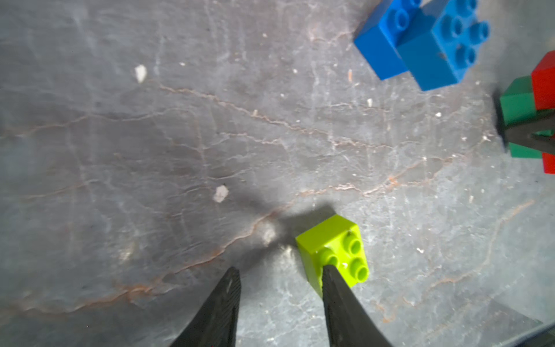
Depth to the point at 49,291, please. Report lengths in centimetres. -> 7.7 cm
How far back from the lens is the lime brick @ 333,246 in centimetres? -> 10.3 cm
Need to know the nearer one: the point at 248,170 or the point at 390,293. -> the point at 248,170
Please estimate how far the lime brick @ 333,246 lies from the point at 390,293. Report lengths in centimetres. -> 9.1 cm
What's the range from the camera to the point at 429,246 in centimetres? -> 16.3 cm
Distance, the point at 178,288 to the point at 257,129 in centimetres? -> 8.4 cm
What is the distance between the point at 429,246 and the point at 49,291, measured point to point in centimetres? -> 23.6 cm
